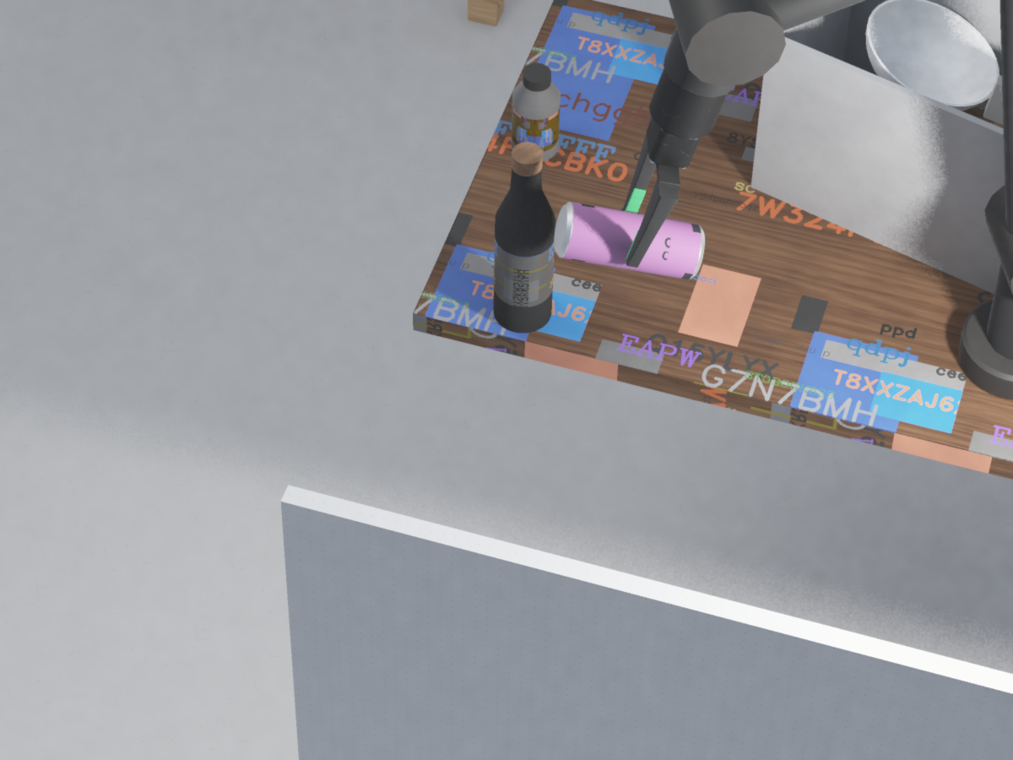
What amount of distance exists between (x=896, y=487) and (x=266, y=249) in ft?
3.18

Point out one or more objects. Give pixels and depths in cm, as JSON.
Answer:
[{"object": "bowl", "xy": [931, 52], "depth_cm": 310.7}]

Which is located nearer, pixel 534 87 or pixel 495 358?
pixel 534 87

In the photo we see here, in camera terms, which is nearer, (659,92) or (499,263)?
(659,92)

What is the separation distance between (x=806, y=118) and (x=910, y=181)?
125 millimetres

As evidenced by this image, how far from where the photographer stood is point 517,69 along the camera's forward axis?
14.852 ft

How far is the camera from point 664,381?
301.4cm

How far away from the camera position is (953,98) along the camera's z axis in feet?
10.09

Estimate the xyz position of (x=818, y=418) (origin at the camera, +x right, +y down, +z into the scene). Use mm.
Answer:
(312, 38, 2983)

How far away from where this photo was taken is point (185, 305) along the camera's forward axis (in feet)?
13.81

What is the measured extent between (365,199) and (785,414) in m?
1.47

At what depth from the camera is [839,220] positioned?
10.291ft

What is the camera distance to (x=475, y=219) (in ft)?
10.30

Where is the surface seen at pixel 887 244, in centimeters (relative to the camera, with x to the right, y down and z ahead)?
(39.9, -14.2, 312.1)

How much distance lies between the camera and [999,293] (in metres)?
2.94

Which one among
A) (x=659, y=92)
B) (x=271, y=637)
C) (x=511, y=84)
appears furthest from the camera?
(x=511, y=84)

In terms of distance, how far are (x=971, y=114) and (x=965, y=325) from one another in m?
0.22

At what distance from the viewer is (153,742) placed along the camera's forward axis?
3.74m
